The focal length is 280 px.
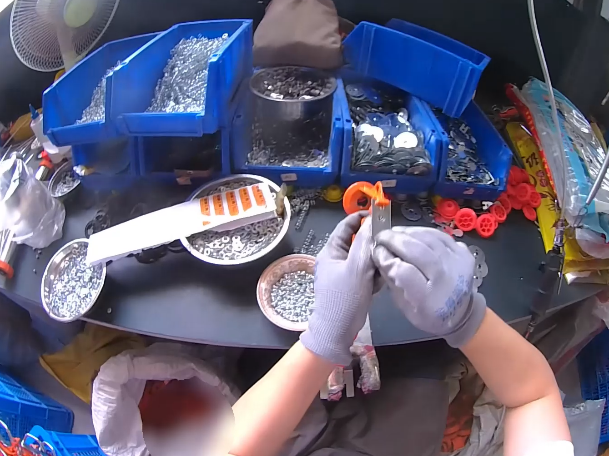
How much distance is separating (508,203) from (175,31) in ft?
2.953

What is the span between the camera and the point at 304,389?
251 mm

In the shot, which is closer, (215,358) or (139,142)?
(139,142)

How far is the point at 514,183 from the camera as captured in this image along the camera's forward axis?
598 millimetres

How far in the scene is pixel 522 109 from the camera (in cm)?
63.6

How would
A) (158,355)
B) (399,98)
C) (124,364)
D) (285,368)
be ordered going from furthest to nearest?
(399,98) > (158,355) > (124,364) > (285,368)

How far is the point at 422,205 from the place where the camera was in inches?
22.65

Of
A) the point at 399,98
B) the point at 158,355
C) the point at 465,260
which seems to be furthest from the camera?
the point at 399,98

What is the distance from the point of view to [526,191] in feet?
1.837

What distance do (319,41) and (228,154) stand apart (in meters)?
0.363

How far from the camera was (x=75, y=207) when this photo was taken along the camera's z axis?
50.8 centimetres

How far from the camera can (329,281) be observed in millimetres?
257

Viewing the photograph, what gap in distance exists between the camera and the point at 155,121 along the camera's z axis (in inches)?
15.14

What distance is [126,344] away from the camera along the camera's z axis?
0.743 m

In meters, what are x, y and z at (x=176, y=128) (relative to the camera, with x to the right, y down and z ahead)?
(-0.206, -0.161, 0.397)

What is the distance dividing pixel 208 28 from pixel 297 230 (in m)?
0.524

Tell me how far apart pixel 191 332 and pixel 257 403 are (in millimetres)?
198

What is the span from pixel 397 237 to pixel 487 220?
446 millimetres

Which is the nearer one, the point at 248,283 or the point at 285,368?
the point at 285,368

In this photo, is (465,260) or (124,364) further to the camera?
(124,364)

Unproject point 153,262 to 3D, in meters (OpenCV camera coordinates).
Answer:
(-0.285, 0.068, 0.473)

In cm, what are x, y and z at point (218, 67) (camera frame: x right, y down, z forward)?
(-12.9, -24.7, 36.2)

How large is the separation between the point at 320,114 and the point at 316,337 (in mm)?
599
